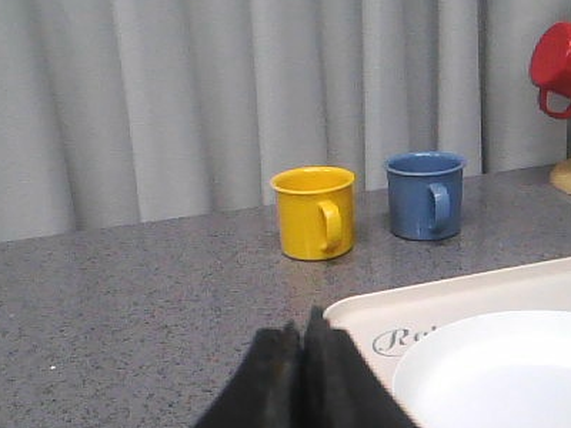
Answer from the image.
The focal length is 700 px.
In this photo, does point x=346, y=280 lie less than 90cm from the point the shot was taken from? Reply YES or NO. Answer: YES
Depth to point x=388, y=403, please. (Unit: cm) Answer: 9.3
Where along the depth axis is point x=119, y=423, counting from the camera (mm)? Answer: 423
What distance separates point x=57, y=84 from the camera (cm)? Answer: 72.8
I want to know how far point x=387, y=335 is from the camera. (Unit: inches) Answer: 19.3
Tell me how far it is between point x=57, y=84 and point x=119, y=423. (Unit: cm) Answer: 42.1
